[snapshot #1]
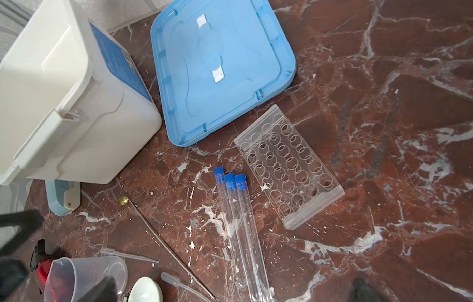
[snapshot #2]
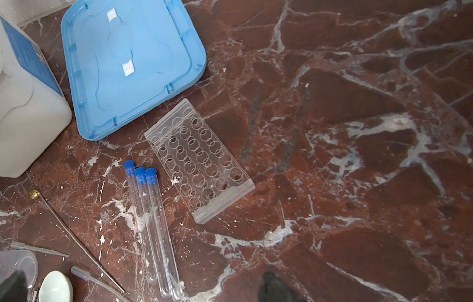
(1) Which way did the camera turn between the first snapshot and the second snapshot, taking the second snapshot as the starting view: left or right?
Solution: left
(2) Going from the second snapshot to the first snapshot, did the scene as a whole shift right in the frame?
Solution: yes
